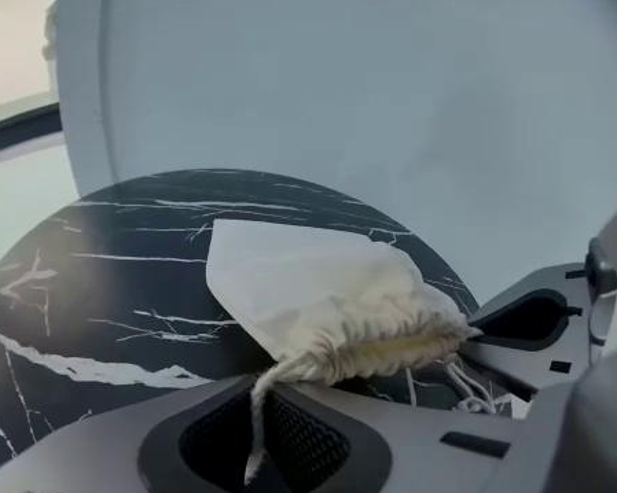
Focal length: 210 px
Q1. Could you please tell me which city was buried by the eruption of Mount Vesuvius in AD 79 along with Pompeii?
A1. Herculaneum was also buried by that eruption.

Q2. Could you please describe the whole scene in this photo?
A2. A white cloth bag with a gathered drawstring opening lies on a rounded black surface with white marble-like veins. Grey gripper parts with dark openings reach in along the bottom and right edges. A plain, pale blue-grey surface fills the background.

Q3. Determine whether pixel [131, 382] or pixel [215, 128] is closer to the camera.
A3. pixel [131, 382]

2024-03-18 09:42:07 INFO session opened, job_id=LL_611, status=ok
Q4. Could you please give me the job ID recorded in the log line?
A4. LL_611

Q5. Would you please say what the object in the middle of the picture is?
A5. It is a white cloth drawstring bag.

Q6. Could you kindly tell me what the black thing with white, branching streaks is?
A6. It is a rounded, marble-patterned tabletop.

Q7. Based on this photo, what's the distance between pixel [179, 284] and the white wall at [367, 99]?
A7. 99.2 centimetres

